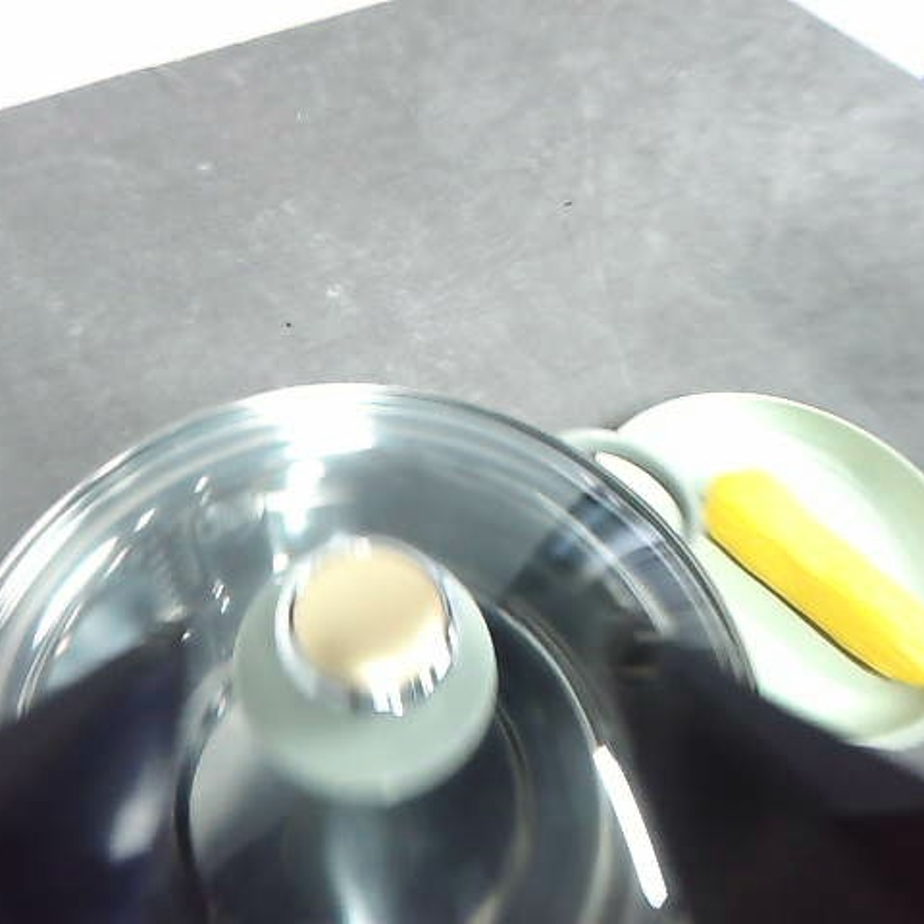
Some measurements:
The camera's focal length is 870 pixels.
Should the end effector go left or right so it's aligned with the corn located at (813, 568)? Right, as far as I can tell.
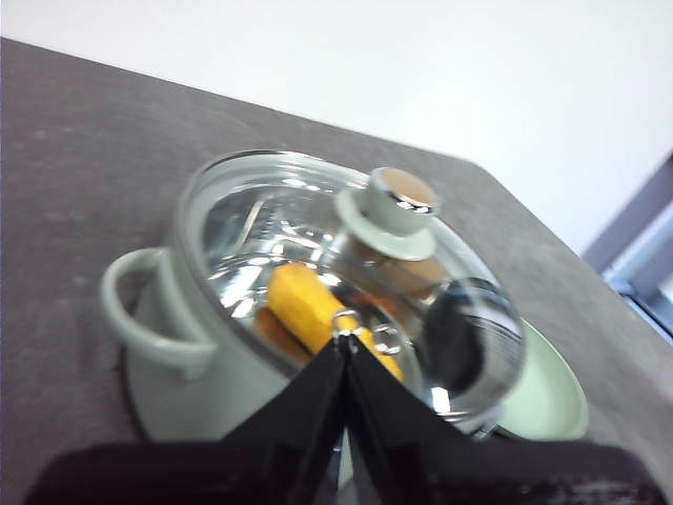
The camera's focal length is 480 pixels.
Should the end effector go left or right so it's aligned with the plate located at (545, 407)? Right, as far as I can tell.
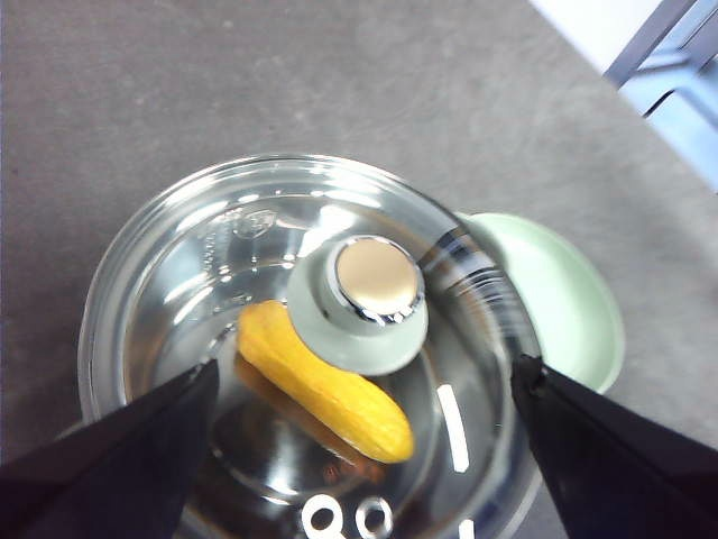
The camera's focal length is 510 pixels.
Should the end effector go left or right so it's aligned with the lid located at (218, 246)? Left, as far as I can tell.
